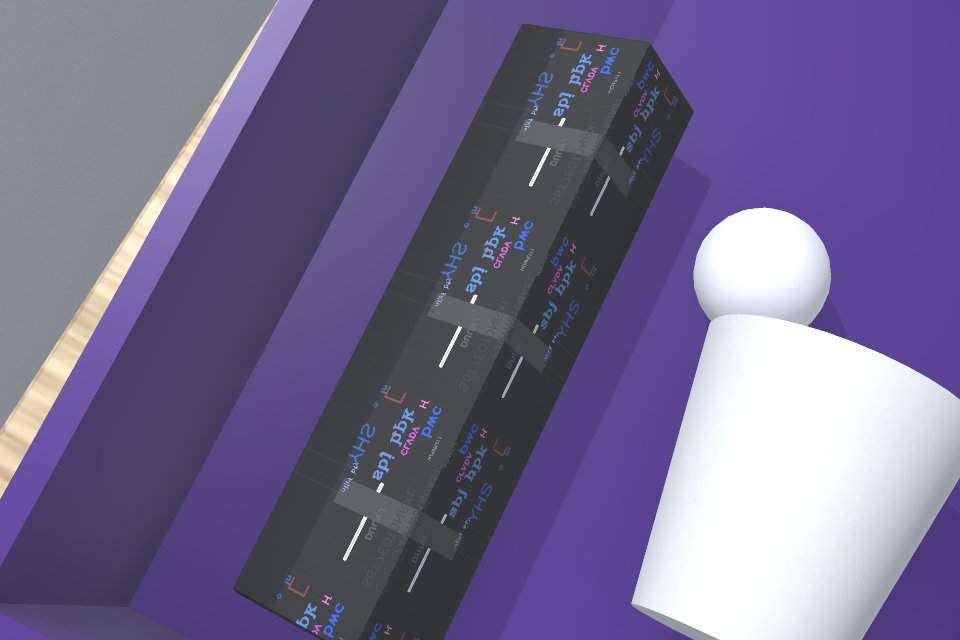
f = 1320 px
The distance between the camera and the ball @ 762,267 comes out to 371 mm.
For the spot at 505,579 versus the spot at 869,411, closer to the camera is the spot at 869,411.
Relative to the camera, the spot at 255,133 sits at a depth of 308 mm.
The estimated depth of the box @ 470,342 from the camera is 356 mm.
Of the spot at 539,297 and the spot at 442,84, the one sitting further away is the spot at 442,84.
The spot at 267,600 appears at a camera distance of 353 mm.
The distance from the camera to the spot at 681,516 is 340 mm.
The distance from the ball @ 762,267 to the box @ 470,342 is 86 mm.
